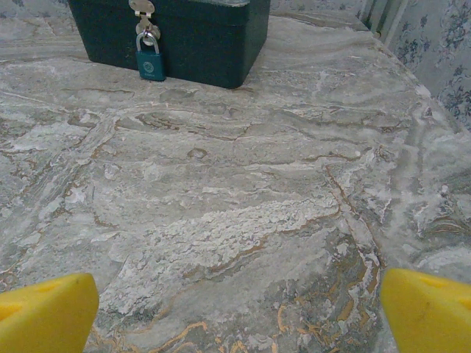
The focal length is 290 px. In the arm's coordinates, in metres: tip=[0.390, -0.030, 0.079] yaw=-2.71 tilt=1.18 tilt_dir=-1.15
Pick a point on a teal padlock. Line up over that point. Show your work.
Teal padlock: pixel (151, 63)
Where the gripper would land: (236, 335)
Error right in the picture: about -0.077 m
Error up in the picture: about 0.219 m
Picture right, in the arm's axes = (cos(yaw), sin(yaw)) = (cos(-2.71), sin(-2.71)) = (-0.908, -0.418)
Picture up, in the arm's axes = (-sin(yaw), cos(yaw)) = (0.418, -0.908)
Move = error right * picture right + error up * picture up = -0.077 * (-0.908, -0.418) + 0.219 * (0.418, -0.908) = (0.161, -0.167) m
New position = tip + move = (0.390, -0.030) + (0.161, -0.167) = (0.551, -0.197) m
Distance to move = sqrt(0.161^2 + (-0.167)^2) = 0.232 m
Lined up already (within 0.02 m)? 0.232 >= 0.02, so no
